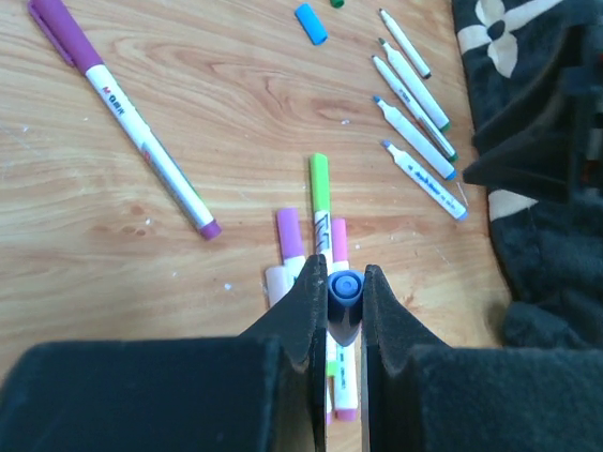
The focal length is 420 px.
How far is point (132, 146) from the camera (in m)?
0.210
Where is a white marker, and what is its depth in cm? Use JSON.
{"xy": [403, 160], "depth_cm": 35.6}
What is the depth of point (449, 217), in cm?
39.0
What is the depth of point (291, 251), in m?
0.245
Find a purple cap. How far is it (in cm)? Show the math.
Pixel: (48, 10)
Opposite edges: (49, 40), (75, 22)
Span in pixels = √((75 − 49)² + (40 − 22)²) = 32 px
True span ≈ 1.4 cm
Distance from the camera = focal length × true span ÷ span in pixels = 420 × 1.4 ÷ 32 = 18.4 cm
